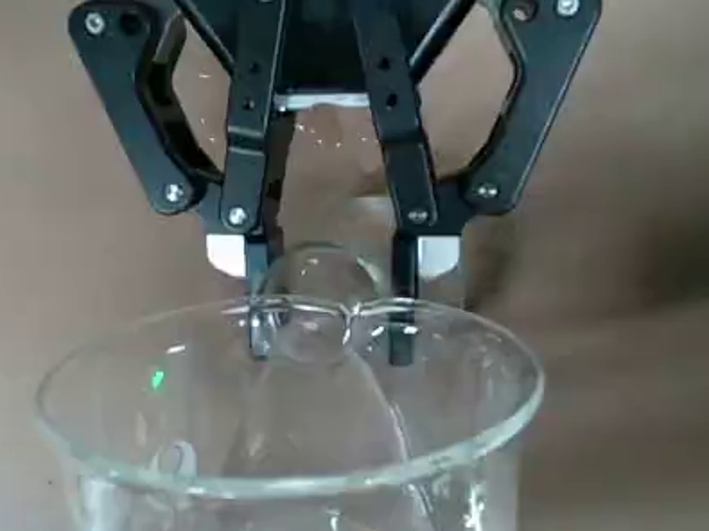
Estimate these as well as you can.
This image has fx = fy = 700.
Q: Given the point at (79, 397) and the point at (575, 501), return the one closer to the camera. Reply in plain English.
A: the point at (79, 397)
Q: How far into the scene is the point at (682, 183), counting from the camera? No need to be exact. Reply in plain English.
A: The point at (682, 183) sits about 14 in away.
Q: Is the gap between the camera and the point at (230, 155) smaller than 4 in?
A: no
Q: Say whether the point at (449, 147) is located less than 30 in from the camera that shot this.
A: yes
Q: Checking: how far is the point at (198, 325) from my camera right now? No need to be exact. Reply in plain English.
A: It's roughly 9 in from the lens.
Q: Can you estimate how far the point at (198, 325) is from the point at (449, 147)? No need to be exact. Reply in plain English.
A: They're about 7 in apart.
